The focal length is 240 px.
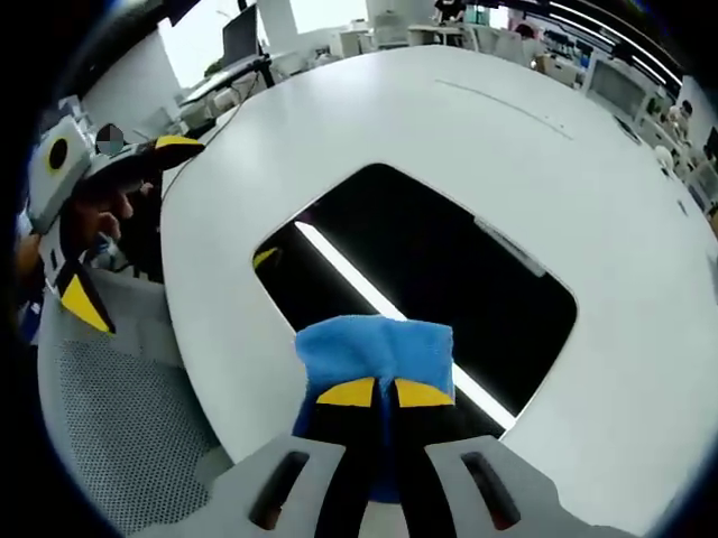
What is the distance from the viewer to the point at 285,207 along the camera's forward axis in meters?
0.216

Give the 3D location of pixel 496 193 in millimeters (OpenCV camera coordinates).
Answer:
(115, -76, 195)

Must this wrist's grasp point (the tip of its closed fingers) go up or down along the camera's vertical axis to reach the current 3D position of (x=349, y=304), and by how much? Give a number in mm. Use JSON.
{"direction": "up", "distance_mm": 35}

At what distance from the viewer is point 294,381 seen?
0.141 m

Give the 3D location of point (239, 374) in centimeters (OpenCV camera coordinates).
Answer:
(-10.1, 7.6, 14.5)

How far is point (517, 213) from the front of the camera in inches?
7.16

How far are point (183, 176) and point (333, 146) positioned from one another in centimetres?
32.3

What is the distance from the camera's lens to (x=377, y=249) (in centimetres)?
17.4

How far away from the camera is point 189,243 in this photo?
219mm

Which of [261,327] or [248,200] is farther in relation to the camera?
[248,200]

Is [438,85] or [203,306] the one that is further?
[438,85]

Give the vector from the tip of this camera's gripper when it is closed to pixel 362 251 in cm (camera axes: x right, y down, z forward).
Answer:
(-2.0, -7.2, 4.7)

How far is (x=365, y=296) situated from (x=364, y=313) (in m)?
0.012

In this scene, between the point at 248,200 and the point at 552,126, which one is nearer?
the point at 248,200

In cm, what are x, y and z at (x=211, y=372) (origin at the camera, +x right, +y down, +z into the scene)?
(-13.2, 8.0, 14.7)

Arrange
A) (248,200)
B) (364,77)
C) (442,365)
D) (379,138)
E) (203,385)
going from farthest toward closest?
(364,77) > (379,138) > (248,200) > (203,385) > (442,365)

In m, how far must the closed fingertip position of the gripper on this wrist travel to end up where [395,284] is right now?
0.058

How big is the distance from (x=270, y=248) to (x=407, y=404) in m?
0.164

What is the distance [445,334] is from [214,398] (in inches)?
7.01

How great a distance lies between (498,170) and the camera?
21.0 cm

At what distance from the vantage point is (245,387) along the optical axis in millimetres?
141

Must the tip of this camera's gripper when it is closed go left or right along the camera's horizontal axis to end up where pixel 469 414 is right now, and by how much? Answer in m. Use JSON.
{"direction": "right", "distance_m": 0.044}

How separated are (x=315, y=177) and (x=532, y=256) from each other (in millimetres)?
218

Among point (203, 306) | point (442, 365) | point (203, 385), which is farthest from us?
point (203, 306)

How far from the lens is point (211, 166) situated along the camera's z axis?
0.989ft

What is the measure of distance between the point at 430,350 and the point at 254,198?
234 mm

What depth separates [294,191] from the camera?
22.6 cm
